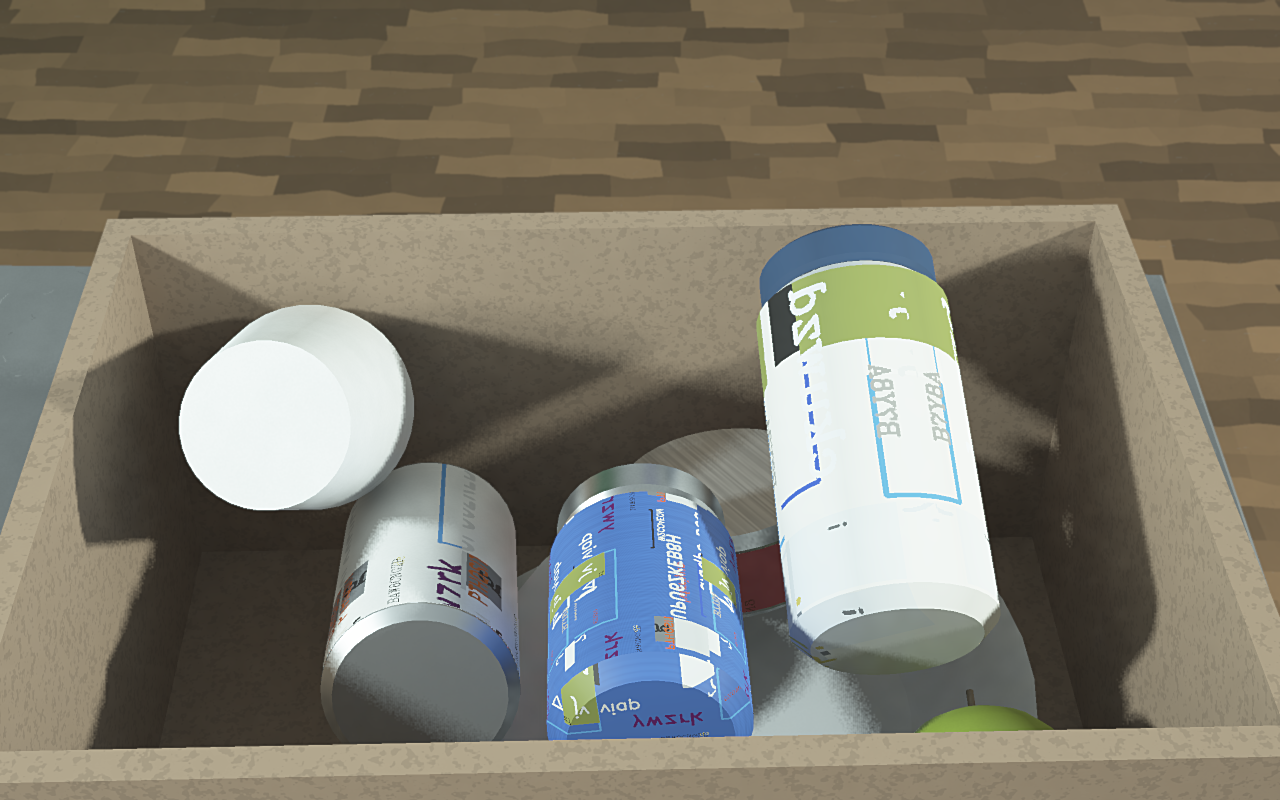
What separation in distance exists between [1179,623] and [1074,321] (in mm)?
160

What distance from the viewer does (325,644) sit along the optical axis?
73.9 centimetres

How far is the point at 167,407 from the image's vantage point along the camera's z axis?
722mm

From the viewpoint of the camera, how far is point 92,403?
0.616 meters

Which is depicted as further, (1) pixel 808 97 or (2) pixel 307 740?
(1) pixel 808 97

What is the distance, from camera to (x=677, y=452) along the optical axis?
691 millimetres

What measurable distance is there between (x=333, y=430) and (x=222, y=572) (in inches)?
8.46

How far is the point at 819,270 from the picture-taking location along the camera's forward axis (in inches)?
24.14

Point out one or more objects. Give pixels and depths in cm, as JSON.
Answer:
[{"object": "cup", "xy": [298, 411], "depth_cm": 58.0}]

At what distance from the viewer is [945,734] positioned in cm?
49.4

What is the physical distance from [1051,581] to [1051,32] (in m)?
2.336

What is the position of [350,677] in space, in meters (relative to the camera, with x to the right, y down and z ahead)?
(-0.095, 0.091, 0.593)

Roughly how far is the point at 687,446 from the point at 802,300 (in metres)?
0.106

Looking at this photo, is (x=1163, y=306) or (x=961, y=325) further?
(x=1163, y=306)

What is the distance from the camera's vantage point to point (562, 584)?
57.6 cm

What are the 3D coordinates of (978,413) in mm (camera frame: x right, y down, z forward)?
(138, 6, 738)

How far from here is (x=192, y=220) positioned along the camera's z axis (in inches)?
26.65

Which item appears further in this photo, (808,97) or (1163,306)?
(808,97)
